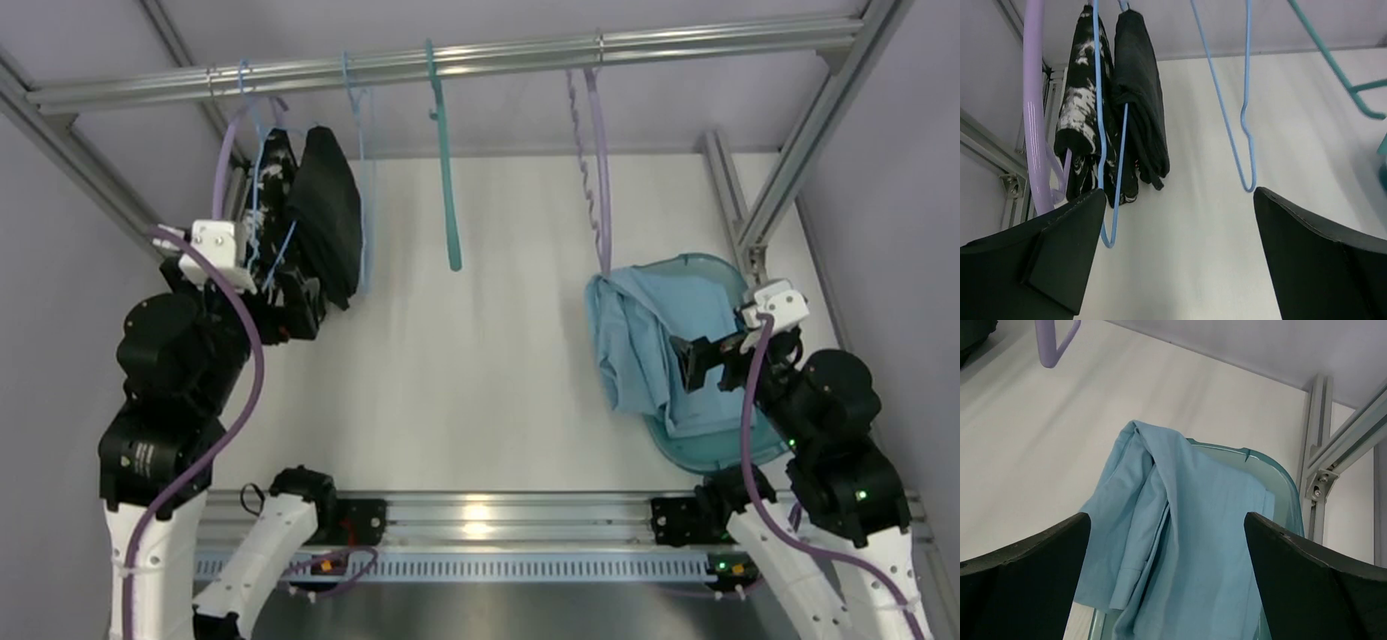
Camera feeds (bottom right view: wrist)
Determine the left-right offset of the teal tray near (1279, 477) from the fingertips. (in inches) 7 inches to the right
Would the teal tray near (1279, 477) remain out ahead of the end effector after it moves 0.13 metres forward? yes
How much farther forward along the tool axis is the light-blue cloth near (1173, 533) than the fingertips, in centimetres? 6 centimetres
